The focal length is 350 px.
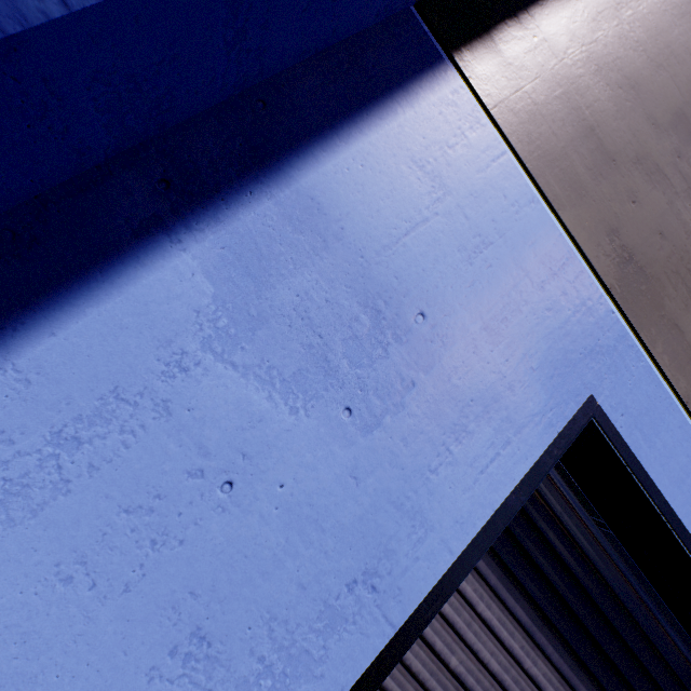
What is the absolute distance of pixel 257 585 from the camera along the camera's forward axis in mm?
1164

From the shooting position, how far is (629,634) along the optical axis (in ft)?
6.59

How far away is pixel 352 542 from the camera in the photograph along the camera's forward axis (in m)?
1.27

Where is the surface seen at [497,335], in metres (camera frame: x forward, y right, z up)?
(1.53, 0.67, 0.05)

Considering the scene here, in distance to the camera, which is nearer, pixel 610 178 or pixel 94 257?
pixel 94 257

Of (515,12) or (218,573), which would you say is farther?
(515,12)

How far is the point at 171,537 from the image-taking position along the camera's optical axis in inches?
43.5

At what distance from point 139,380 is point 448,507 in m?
1.24

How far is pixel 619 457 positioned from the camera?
1674mm

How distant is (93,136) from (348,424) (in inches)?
48.7

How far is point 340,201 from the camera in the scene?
1378 mm

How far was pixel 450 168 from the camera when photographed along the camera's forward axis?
1.54 m

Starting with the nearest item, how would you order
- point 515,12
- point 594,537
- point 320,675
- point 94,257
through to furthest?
point 94,257 → point 320,675 → point 515,12 → point 594,537

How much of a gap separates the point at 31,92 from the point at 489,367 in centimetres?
169

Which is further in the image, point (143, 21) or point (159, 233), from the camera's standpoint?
point (159, 233)

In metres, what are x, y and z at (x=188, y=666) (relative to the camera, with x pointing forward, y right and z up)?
(1.09, -0.49, -1.01)

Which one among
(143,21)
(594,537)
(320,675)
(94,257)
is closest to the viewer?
(143,21)

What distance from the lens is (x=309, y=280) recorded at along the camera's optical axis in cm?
131

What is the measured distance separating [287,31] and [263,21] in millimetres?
135

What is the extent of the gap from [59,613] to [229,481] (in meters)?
0.57

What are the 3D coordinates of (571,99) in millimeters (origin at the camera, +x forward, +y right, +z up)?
(1802, 1180, 1281)

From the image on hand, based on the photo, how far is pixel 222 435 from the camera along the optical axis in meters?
1.18

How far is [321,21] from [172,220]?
92 centimetres
